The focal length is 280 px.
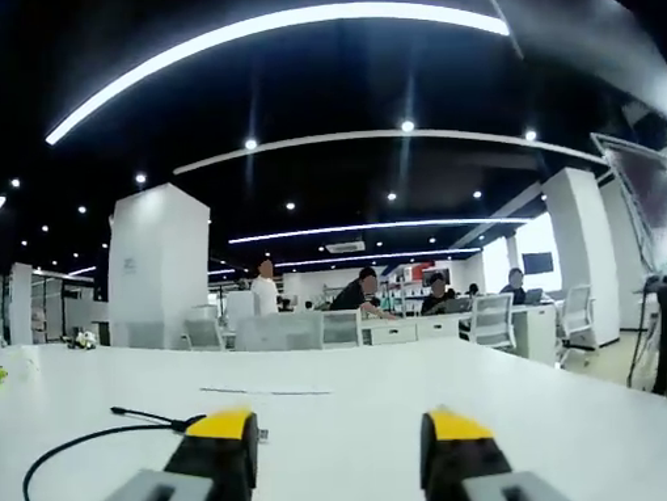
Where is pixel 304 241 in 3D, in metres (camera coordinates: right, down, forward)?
(-0.581, -0.174, 5.566)

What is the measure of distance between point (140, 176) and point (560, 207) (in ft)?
18.624

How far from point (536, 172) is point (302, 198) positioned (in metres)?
4.049

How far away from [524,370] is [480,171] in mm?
4173

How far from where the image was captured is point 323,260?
553.3cm

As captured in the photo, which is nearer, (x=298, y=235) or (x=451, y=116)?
(x=451, y=116)

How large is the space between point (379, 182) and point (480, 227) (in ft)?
8.844

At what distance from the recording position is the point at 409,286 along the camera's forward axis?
17.997ft

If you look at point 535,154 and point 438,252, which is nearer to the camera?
point 535,154

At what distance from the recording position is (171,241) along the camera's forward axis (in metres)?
2.905

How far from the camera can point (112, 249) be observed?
277.6cm

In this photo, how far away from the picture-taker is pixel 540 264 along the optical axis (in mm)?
3464

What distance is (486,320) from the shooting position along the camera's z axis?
7.304 ft

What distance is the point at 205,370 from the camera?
699 millimetres

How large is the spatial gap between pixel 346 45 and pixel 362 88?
0.571 meters

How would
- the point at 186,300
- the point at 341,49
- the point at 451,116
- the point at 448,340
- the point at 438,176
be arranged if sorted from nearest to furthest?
the point at 448,340
the point at 341,49
the point at 451,116
the point at 186,300
the point at 438,176

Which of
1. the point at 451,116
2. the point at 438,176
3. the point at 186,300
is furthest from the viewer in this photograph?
the point at 438,176

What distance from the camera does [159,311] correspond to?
2572 millimetres

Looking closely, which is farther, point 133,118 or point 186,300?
point 186,300

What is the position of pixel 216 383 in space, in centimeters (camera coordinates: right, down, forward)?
(-27.9, 30.8, 55.6)

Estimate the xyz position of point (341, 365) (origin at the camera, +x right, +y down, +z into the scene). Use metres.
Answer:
(0.022, 0.320, 0.724)

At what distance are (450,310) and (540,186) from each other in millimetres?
3194

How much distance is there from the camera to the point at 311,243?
5564mm
